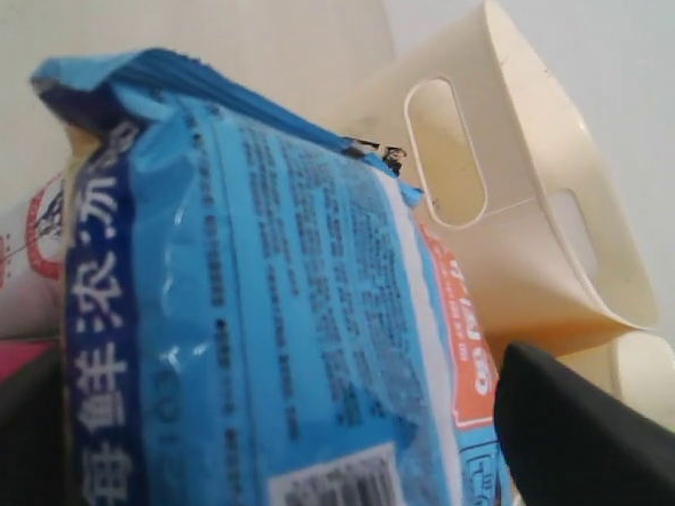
<question>How far forward is the white carton near (20, 235), measured from the fingertips along where the gripper points?</question>
<answer>2.5 in</answer>
<question>Camera-to-circle bin near (503, 159) range?</question>
<answer>10.2 in</answer>
<question>Give me the side offset to the white carton near (20, 235), measured from the fingertips.</question>
<answer>left by 3.5 in</answer>
